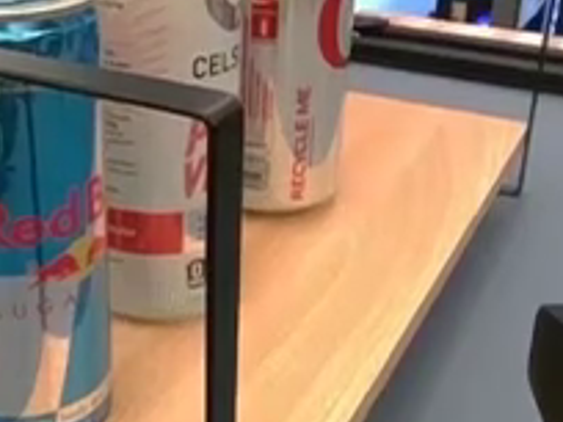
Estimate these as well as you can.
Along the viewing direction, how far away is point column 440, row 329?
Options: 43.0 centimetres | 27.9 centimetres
43.0 centimetres
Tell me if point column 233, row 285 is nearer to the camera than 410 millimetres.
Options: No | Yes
Yes
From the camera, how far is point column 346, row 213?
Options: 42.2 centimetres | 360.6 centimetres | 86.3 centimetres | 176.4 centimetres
42.2 centimetres
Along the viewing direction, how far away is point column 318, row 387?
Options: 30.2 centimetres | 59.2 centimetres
30.2 centimetres
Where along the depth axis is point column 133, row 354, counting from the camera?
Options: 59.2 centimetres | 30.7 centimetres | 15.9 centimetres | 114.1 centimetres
30.7 centimetres
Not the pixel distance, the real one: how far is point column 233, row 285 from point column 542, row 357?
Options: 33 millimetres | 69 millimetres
69 millimetres
